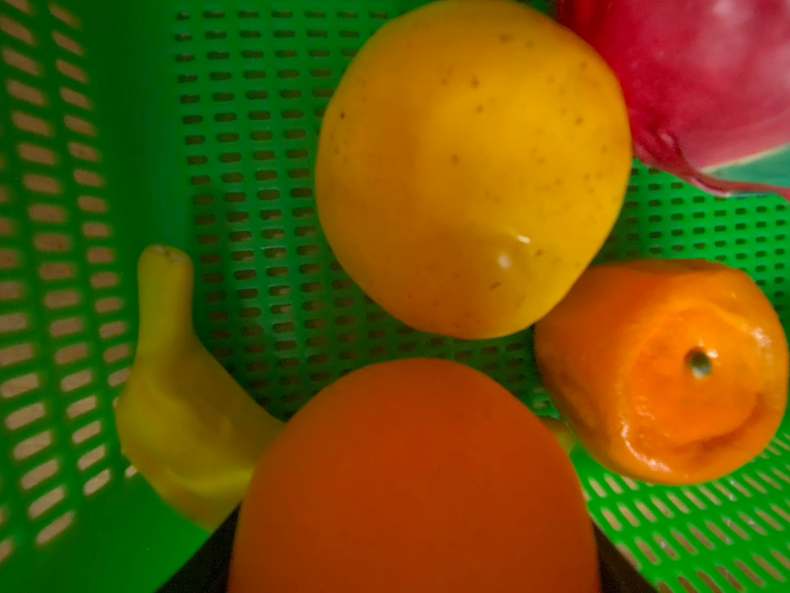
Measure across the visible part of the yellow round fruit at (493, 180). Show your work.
Physical size ≈ 6.6 cm
Edge pixels: (340, 83), (598, 247)
Size in the image = √((598 - 340)² + (247 - 83)²) = 306 px
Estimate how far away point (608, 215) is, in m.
0.07
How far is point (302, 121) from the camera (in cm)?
12.2
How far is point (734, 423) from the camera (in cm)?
10.6
